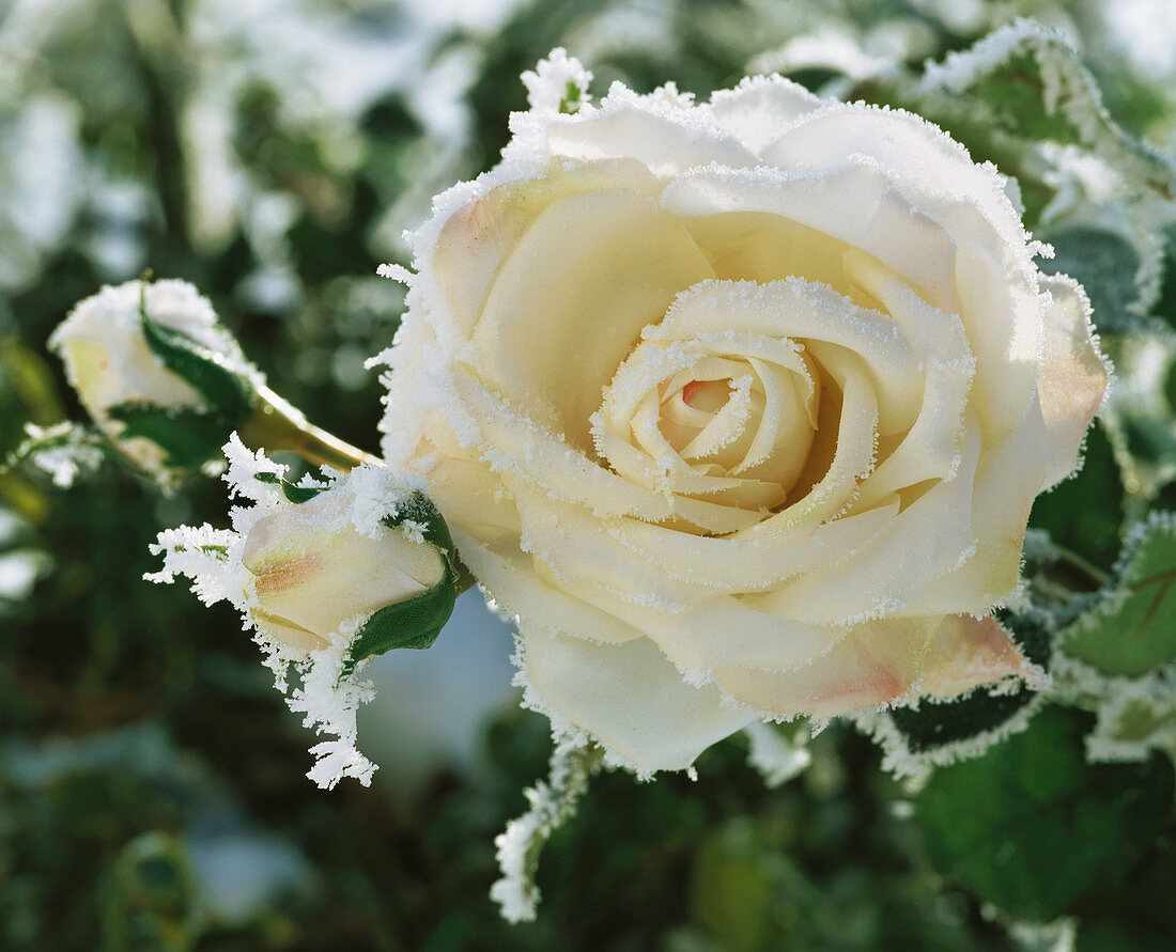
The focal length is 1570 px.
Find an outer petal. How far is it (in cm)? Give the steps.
Position in the image: (628, 700)
Edge pixels: (525, 650), (722, 737)
Size in pixels = √((722 − 525)² + (737 − 650)²) = 215 px
Actual size ≈ 2.7 cm
Depth = focal length × actual size / size in pixels = 1570 × 2.7 / 215 = 19.7 cm
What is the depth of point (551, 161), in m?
0.191
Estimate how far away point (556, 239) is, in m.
0.193
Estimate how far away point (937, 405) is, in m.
0.182
